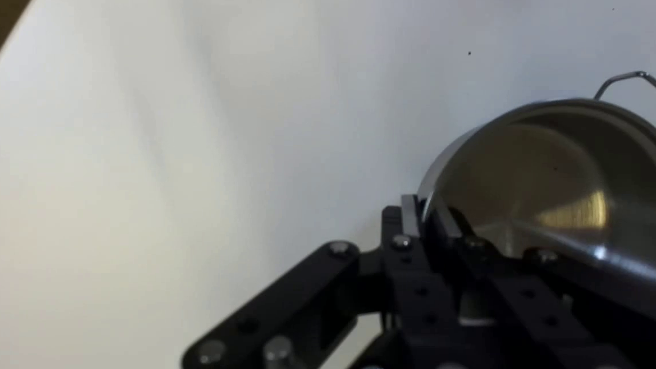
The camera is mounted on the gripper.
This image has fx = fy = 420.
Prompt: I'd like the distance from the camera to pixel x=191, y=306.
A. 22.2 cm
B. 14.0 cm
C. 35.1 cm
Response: A

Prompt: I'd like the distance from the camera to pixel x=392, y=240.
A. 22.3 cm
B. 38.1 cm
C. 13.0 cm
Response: C

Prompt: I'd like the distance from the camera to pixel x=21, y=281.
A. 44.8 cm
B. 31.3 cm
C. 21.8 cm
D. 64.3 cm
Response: C

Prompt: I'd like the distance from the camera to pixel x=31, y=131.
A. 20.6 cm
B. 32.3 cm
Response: A

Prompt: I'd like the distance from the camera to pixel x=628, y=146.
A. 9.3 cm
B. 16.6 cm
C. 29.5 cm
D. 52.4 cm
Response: B

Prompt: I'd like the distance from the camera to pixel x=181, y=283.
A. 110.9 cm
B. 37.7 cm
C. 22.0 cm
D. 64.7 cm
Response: C

